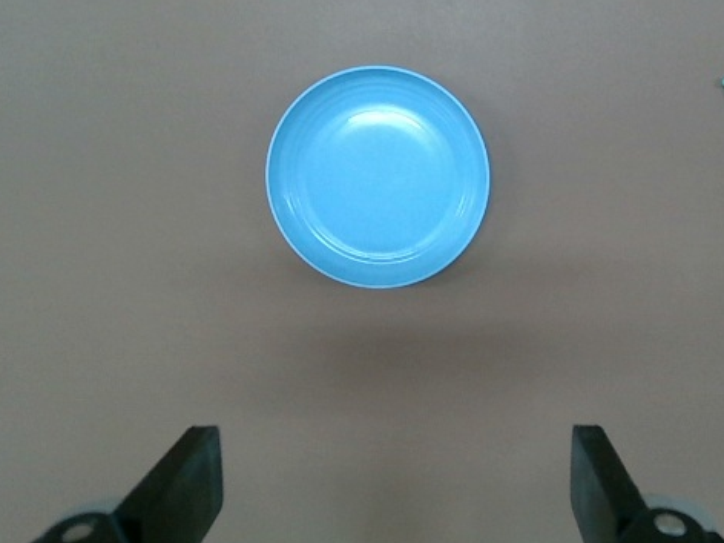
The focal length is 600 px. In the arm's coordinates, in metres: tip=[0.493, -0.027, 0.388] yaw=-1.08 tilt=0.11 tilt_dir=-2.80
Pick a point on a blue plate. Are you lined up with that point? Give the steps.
Blue plate: pixel (376, 177)
Going straight down, the gripper lands at: (431, 200)
Error right in the picture ≈ -0.050 m
Error up in the picture ≈ 0.021 m
Picture right, in the arm's axes = (cos(yaw), sin(yaw)) = (cos(-1.08), sin(-1.08)) = (0.471, -0.882)
Picture up, in the arm's axes = (-sin(yaw), cos(yaw)) = (0.882, 0.471)
Move = error right * picture right + error up * picture up = -0.050 * (0.471, -0.882) + 0.021 * (0.882, 0.471) = (-0.005, 0.054) m
Goal = tip + move = (0.493, -0.027) + (-0.005, 0.054) = (0.488, 0.027) m
Distance to move = sqrt((-0.005)^2 + 0.054^2) = 0.054 m
Lined up (within 0.02 m)? 0.054 >= 0.02, so no
